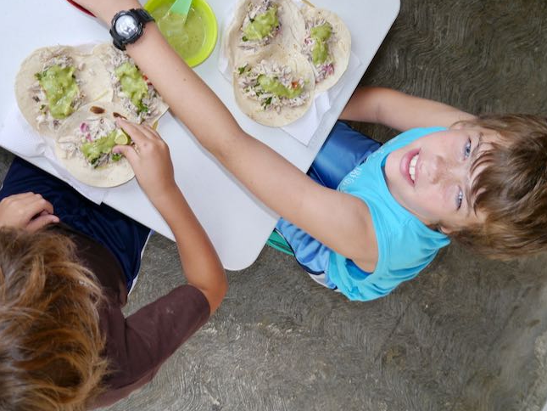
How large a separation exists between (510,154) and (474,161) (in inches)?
2.9

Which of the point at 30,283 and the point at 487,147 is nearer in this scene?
the point at 30,283

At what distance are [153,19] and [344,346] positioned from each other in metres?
1.60

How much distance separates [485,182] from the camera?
106 centimetres

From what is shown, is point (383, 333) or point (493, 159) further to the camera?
point (383, 333)

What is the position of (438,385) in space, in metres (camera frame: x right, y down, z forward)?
(0.75, 0.82, 2.22)

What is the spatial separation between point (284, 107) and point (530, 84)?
5.14 feet

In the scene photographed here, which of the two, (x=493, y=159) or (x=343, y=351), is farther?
(x=343, y=351)

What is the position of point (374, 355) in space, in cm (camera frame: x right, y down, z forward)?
(45, 66, 214)

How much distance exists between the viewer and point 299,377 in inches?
81.1

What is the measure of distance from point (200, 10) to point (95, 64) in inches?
11.0

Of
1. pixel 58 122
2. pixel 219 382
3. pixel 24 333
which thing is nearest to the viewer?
pixel 24 333

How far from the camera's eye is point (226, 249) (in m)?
1.19

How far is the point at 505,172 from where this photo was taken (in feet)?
3.45

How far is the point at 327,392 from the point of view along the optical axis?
6.88ft

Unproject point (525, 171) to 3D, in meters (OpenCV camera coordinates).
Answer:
(0.54, -0.07, 1.04)

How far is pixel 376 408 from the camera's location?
215cm

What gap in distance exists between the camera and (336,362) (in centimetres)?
210

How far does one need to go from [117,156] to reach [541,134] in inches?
37.9

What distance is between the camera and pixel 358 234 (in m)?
1.16

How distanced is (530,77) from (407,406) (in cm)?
159

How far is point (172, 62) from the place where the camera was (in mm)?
1035

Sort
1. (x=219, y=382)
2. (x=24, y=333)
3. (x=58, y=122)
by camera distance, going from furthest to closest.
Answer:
(x=219, y=382) → (x=58, y=122) → (x=24, y=333)
